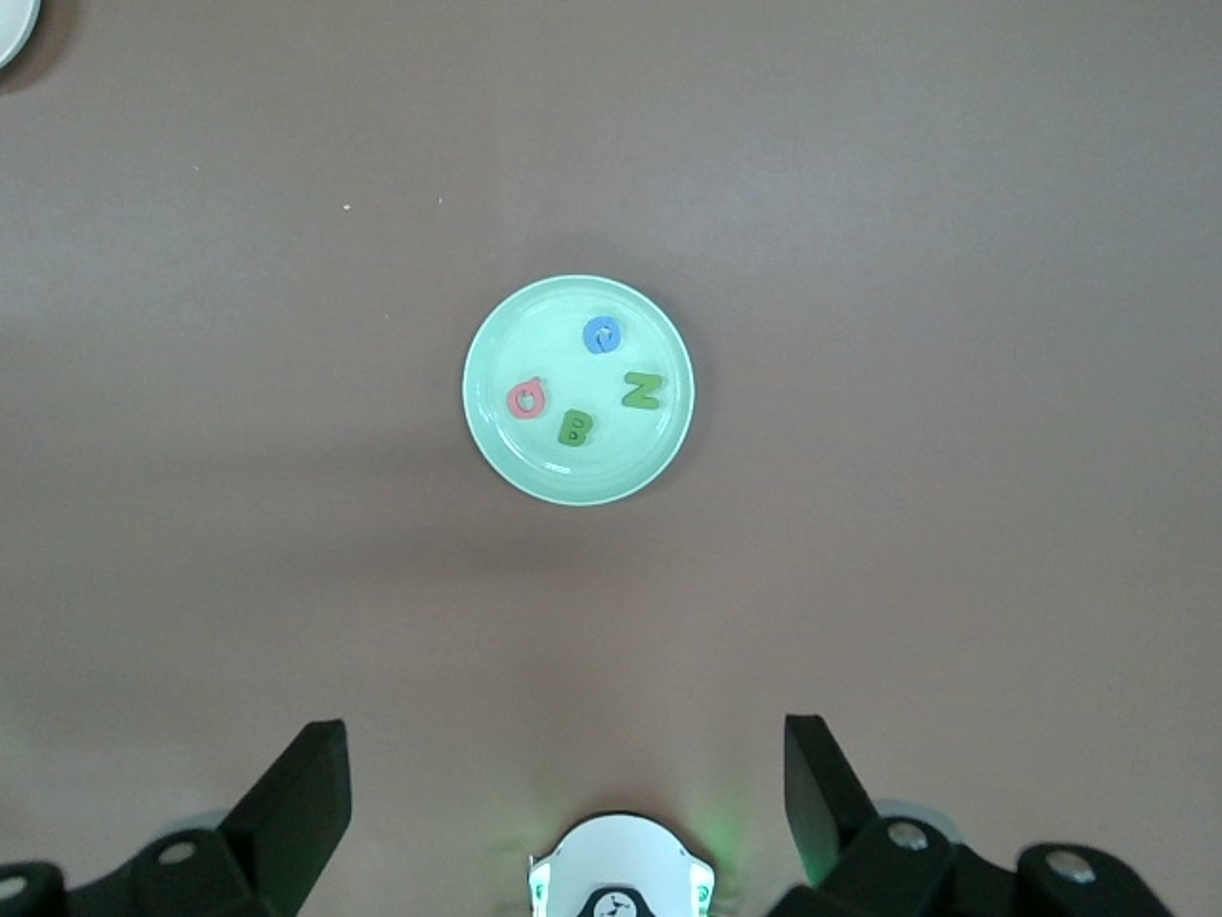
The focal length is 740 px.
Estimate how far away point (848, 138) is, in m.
0.61
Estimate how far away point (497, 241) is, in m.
0.64
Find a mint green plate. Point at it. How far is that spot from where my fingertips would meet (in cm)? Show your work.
Where the fingertips would meet: at (566, 730), depth ≈ 16.4 cm
Mint green plate: at (579, 386), depth ≈ 65.4 cm
Forward = object depth − fingertip depth = 65.4 − 16.4 = 49.0 cm
Right of the fingertips ≈ -2.1 cm
Down from the fingertips ≈ -12.6 cm
Straight-line distance = √(forward² + right² + down²) = √(49.0² + (-2.1)² + (-12.6)²) = 50.6 cm
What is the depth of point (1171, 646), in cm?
68.5
